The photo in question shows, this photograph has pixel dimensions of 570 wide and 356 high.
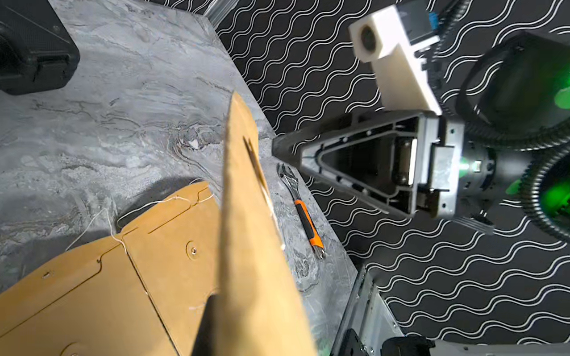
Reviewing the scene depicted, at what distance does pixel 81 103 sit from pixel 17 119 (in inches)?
3.15

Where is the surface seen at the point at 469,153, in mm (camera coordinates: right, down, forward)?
(129, -19, 242)

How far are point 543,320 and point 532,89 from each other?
59.1 centimetres

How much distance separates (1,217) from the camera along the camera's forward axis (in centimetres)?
23.7

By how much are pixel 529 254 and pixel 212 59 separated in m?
0.716

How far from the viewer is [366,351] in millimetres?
626

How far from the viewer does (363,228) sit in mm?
768

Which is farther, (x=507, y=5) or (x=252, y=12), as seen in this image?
(x=252, y=12)

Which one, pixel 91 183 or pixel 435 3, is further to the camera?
pixel 435 3

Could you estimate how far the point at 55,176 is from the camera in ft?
0.946

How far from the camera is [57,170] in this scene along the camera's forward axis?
292 millimetres

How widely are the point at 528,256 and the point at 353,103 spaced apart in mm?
407

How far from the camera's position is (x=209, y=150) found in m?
0.515

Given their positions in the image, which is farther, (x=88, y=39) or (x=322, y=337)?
(x=322, y=337)

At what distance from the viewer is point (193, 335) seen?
1.164ft

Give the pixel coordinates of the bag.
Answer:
(255, 262)

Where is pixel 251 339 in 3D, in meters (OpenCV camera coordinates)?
(-0.009, 0.037, 0.078)

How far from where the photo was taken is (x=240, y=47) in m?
0.791
